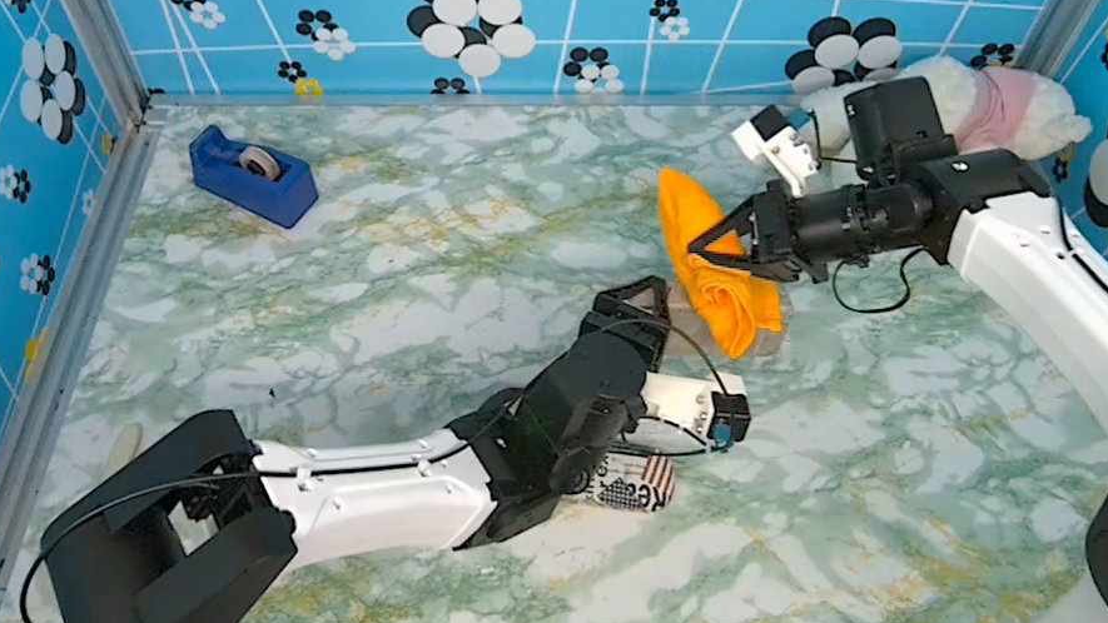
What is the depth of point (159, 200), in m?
1.125
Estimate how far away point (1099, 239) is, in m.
1.086
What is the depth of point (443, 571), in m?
0.850
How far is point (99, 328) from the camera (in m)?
1.017
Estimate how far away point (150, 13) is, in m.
1.161
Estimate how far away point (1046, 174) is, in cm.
120.1
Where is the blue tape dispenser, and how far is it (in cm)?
(276, 188), 107.1 cm
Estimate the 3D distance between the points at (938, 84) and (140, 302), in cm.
95.9
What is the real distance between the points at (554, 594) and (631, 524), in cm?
9.9
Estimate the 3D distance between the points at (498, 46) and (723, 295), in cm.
56.4
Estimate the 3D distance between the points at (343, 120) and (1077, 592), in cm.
92.2
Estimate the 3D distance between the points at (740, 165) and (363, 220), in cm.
47.7
